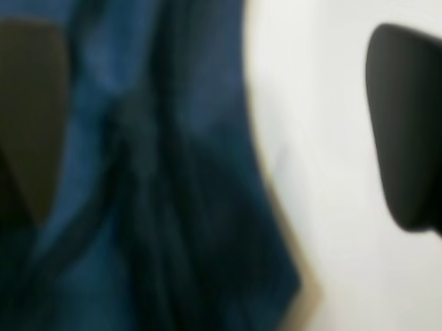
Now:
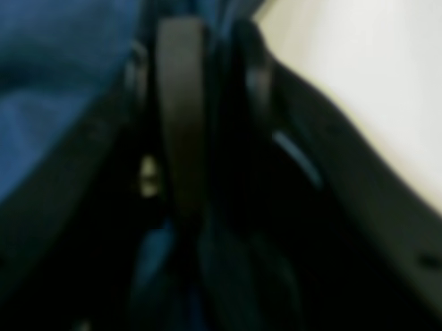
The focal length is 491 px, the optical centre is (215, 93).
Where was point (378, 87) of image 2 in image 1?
[276, 117]
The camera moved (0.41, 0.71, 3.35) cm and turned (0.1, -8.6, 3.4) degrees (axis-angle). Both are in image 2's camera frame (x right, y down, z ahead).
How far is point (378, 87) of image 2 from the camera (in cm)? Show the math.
In image 1: (276, 117)
Lens distortion: small
Without the rotation = (276, 117) rotated by (-0.1, 8.6, -3.4) degrees = (354, 113)
Parallax in y = 113 − 87 = 26 px
Pixels from centre = 113 − 93 = 20 px
Depth = (focal length × move down − pixels from centre × move ahead) ÷ parallax = (491 × 0.71 − 20 × 3.35) ÷ 26 = (348.61 − 67) ÷ 26 = 281.61 ÷ 26 = 10.8 cm
